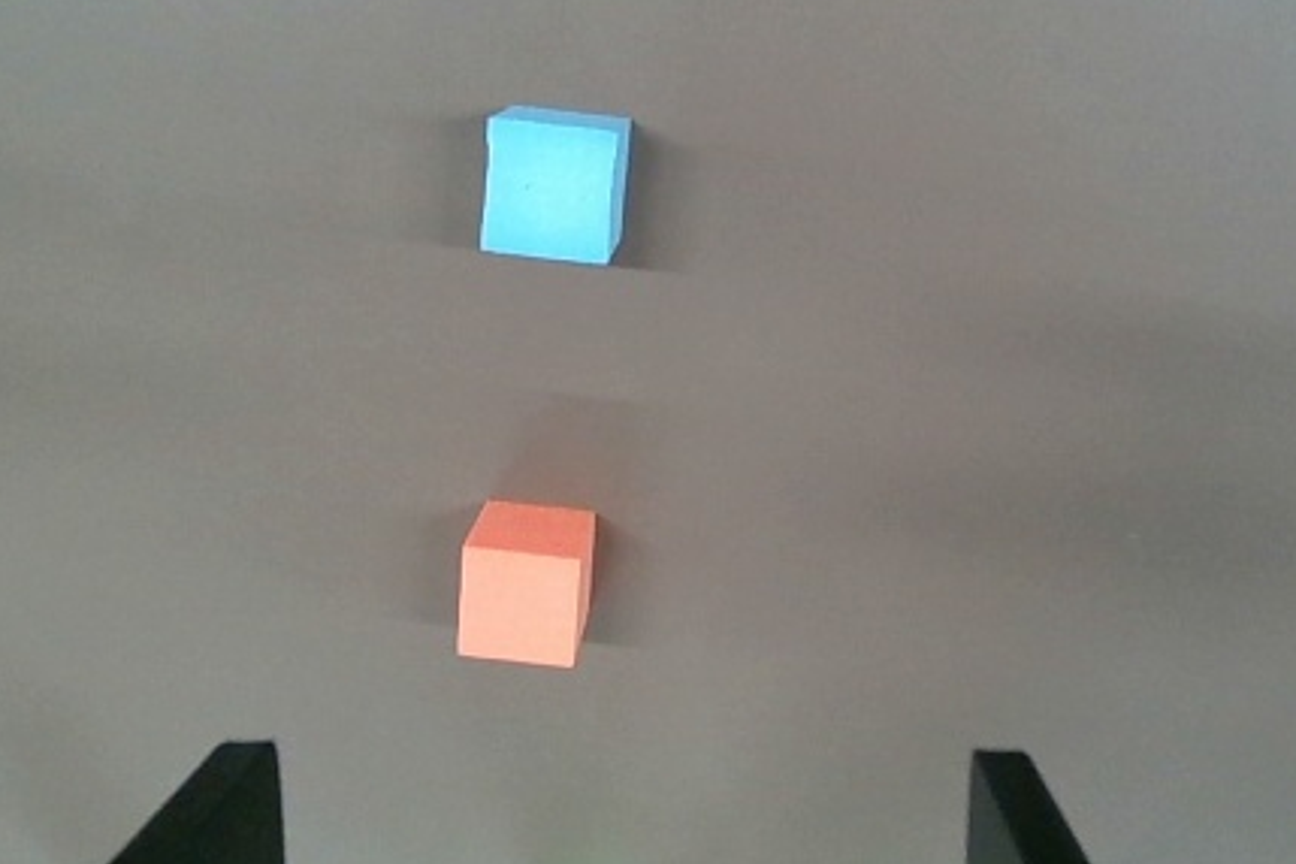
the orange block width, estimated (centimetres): 6.5
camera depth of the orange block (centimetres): 58.9
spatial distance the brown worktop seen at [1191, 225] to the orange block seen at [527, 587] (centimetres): 38.1
